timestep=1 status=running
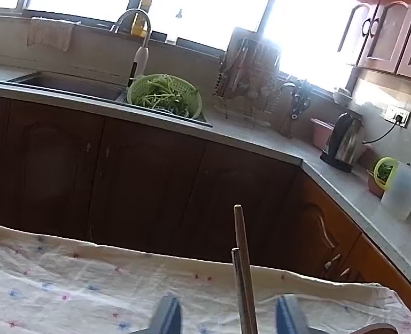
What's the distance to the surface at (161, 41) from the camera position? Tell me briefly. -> It's roughly 1.54 m from the lens.
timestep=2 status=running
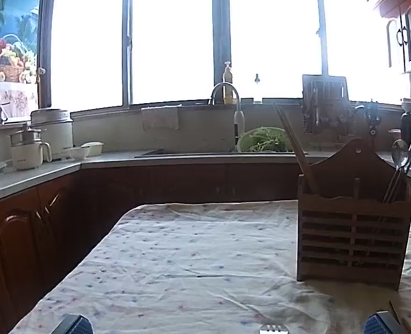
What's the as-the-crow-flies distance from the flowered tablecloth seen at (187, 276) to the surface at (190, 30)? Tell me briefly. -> Close to 2.04 m.
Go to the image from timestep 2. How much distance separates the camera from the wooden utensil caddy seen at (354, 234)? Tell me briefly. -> Looks like 0.37 m.
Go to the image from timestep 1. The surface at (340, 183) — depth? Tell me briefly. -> It's 1.05 m away.
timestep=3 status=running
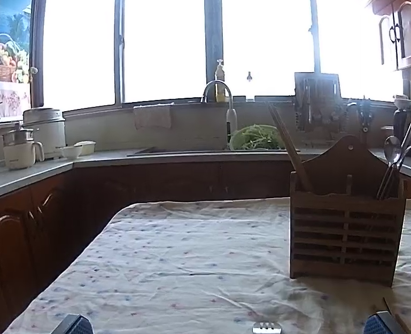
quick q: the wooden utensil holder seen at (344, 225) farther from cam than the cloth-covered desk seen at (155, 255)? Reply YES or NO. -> NO
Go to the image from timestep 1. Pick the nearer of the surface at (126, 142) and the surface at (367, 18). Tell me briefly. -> Pretty sure it's the surface at (126, 142).
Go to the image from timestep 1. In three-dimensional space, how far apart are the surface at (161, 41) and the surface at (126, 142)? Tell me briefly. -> Roughly 0.70 m in a straight line.
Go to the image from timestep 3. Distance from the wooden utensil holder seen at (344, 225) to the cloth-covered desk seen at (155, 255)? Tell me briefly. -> Roughly 0.29 m.
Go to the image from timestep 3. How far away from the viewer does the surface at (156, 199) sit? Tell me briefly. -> Its depth is about 1.51 m.
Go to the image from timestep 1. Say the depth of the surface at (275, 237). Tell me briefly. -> Maybe 1.24 m.
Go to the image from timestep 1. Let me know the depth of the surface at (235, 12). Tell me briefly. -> Roughly 1.68 m from the viewpoint.
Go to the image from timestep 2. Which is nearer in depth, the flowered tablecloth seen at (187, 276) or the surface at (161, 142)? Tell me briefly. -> It looks like the flowered tablecloth seen at (187, 276) is nearer.
